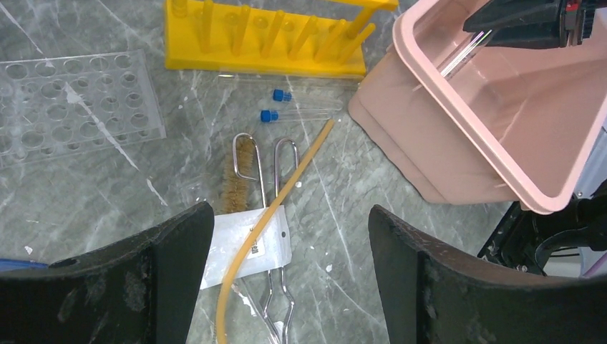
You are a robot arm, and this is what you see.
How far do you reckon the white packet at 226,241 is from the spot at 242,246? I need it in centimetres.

Roughly 1.5 cm in a straight line.

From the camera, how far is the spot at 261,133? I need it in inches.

Somewhere near 13.2 in.

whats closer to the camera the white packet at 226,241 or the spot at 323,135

The white packet at 226,241 is closest.

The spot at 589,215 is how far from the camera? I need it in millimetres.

It's about 364 mm away.

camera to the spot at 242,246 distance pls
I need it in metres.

About 0.273 m from the camera.

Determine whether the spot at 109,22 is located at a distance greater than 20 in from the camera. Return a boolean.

false

